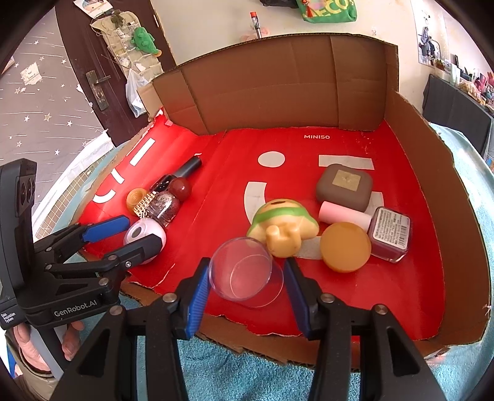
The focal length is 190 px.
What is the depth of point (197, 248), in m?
0.162
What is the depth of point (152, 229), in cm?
16.3
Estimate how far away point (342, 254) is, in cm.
11.0
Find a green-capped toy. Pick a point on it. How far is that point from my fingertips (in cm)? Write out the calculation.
Where the fingertips would meet: at (249, 266), depth ≈ 12.9 cm
Green-capped toy: at (282, 223), depth ≈ 12.0 cm
Forward = object depth − fingertip depth = 12.0 − 12.9 = -0.9 cm
Right of the fingertips ≈ 2.1 cm
Down from the fingertips ≈ -3.1 cm
Distance = √(forward² + right² + down²) = √((-0.9)² + 2.1² + (-3.1)²) = 3.9 cm
